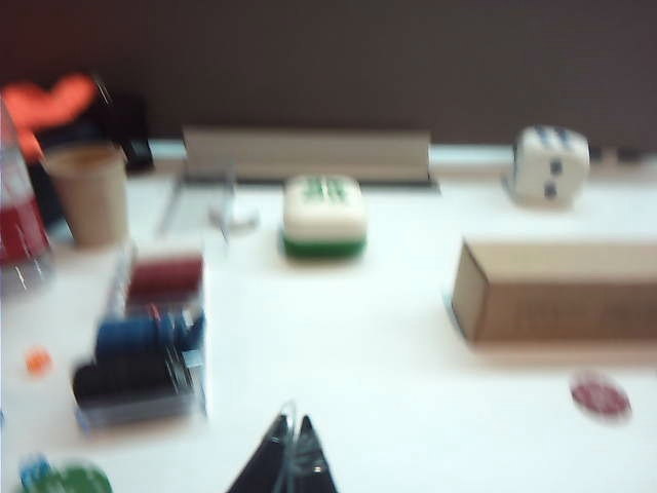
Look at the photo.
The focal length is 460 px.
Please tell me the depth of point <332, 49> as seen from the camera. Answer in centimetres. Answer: About 66.4 cm.
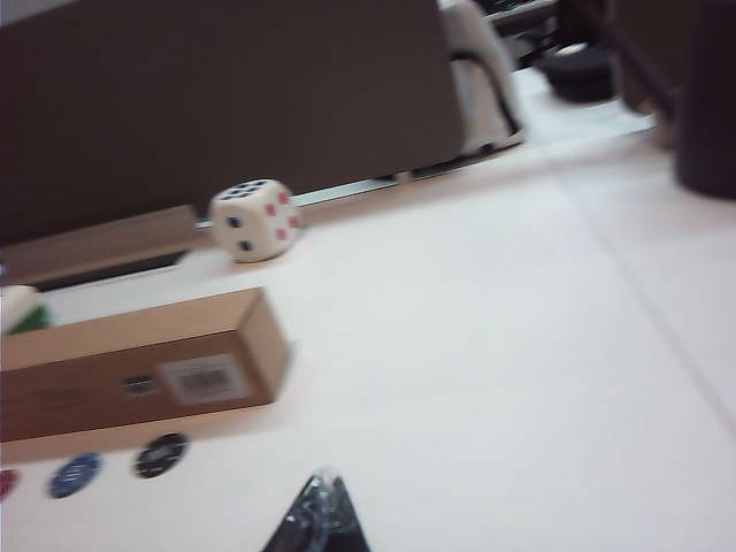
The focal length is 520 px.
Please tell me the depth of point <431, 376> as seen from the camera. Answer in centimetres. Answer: About 36.8 cm.
